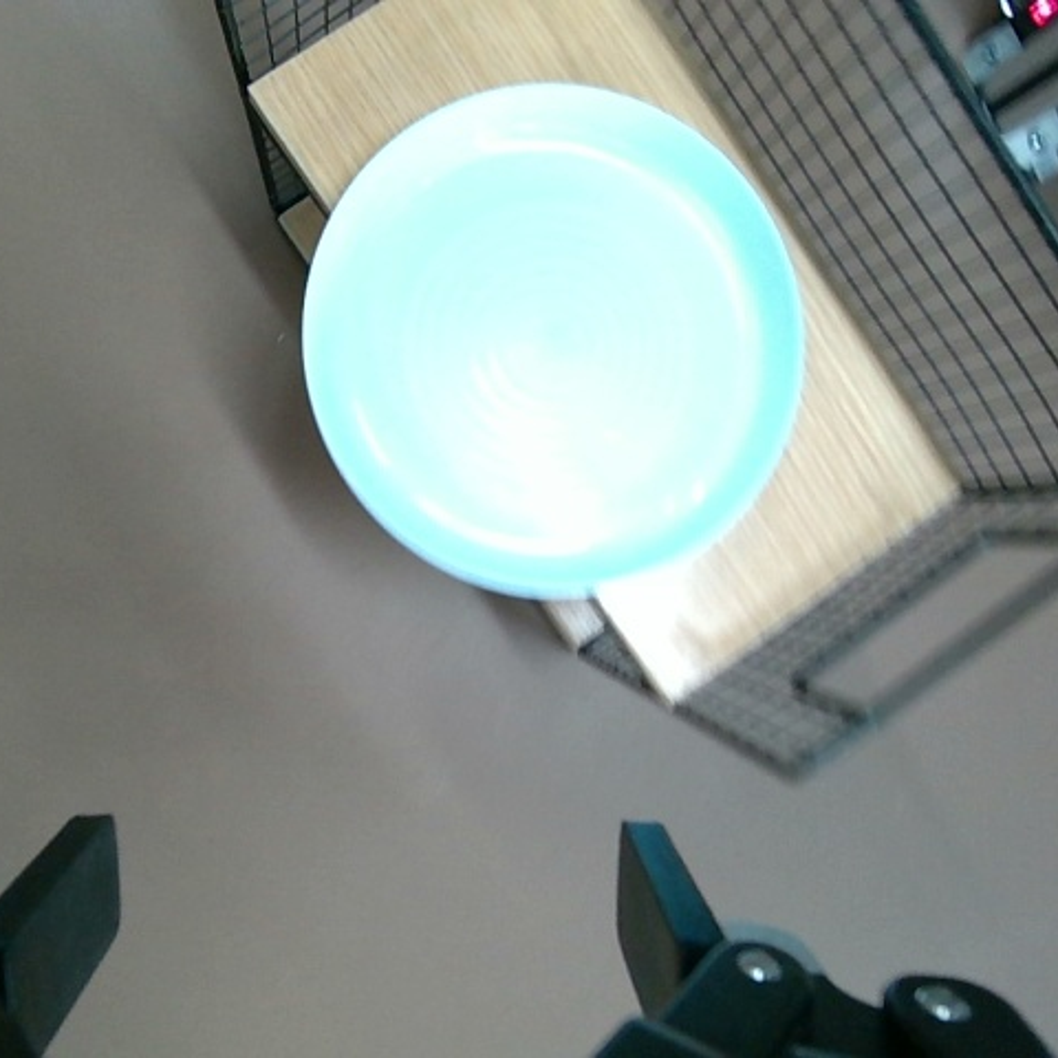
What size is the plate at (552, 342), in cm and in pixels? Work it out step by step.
Real span ≈ 17.0 cm
Edges: (456, 101), (644, 567)
Span in pixels = √((644 - 456)² + (567 - 101)²) = 502 px
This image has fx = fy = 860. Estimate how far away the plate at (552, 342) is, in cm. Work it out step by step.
Depth = focal length · real span / span in pixels = 860 · 17.0 / 502 = 29.1 cm
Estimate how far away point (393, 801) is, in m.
0.484
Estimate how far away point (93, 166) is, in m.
0.465
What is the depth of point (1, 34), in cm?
46.0
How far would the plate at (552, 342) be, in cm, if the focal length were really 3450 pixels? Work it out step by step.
Depth = focal length · real span / span in pixels = 3450 · 17.0 / 502 = 116.8 cm
